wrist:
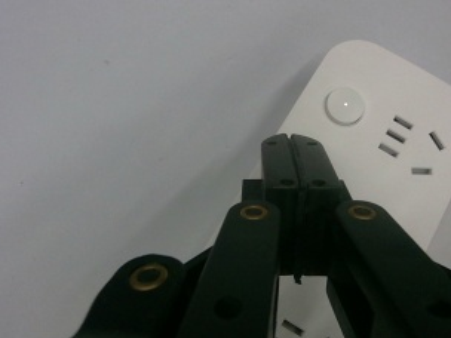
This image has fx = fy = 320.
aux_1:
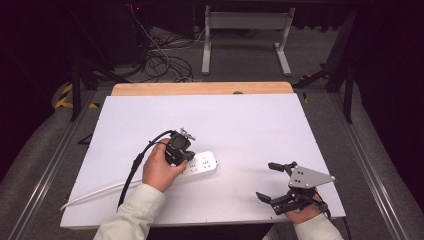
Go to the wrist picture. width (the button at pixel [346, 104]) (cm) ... 1.5
